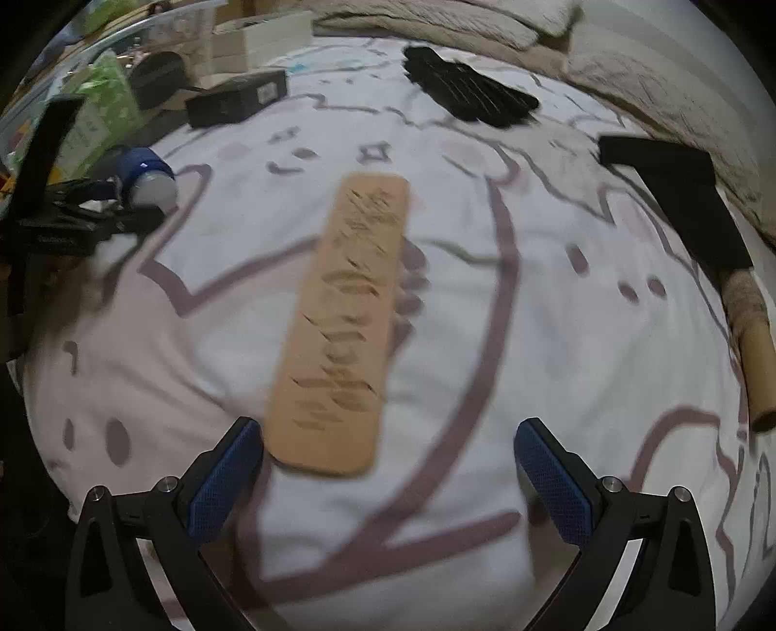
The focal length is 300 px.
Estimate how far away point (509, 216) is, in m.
0.174
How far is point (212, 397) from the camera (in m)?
0.110
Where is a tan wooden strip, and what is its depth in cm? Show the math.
Location: (340, 320)
Edges: (294, 315), (393, 330)
Apparent size = sqrt((393 - 294)^2 + (330 - 315)^2) = 100 px
Physical size: about 4.5 cm
Distance = focal length * physical size / apparent size = 300 * 4.5 / 100 = 13.5 cm
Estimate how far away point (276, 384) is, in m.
0.115
